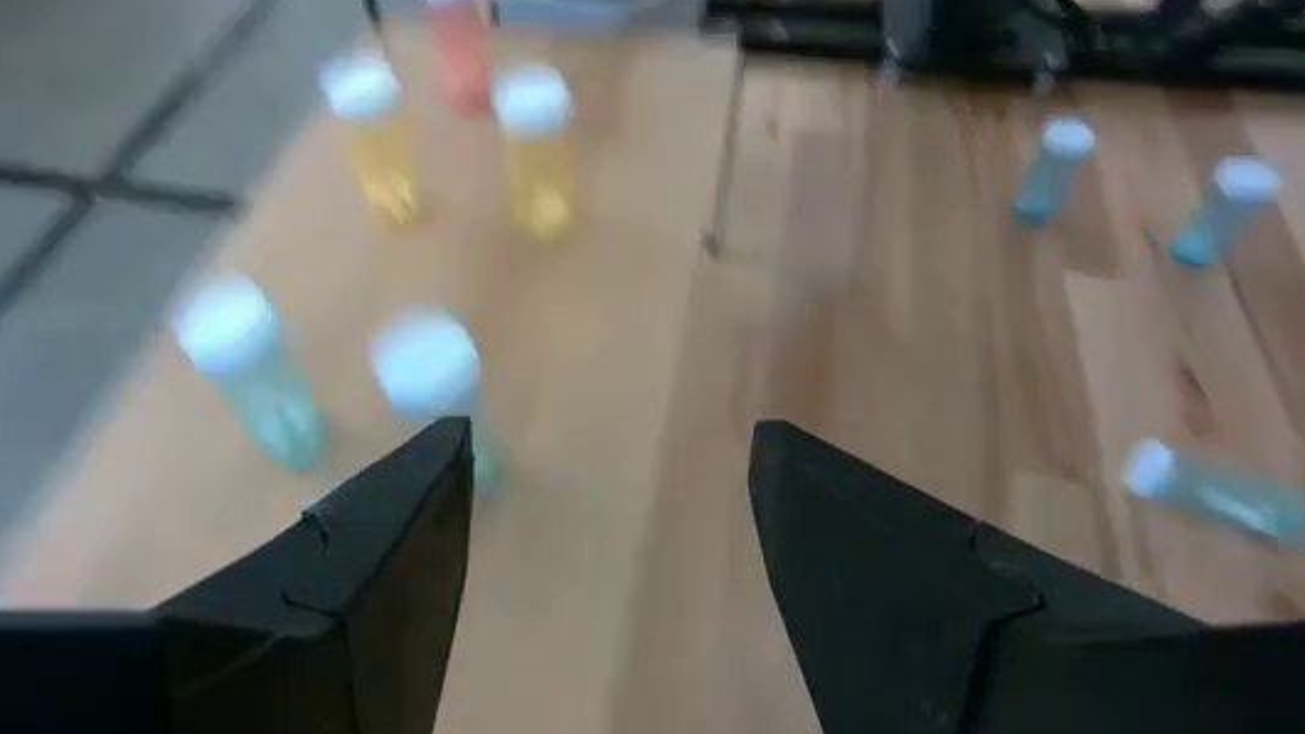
Input: Is it correct to say that the yellow bottle at (530, 87) sits nearer to the camera than the blue bottle at (1247, 185)?
Output: yes
Input: If a sheet slid horizontally across the camera's lens and covered the blue bottle at (1247, 185) before the yellow bottle at (530, 87), which side did it come in from, right or left?
Output: right
Input: If an ultrasonic sensor beside the lens pinged both, which echo would return first: the yellow bottle at (530, 87) or the blue bottle at (1247, 185)?
Output: the yellow bottle
Input: From the camera's own point of view, is the blue bottle at (1247, 185) toward its left or right?
Output: right
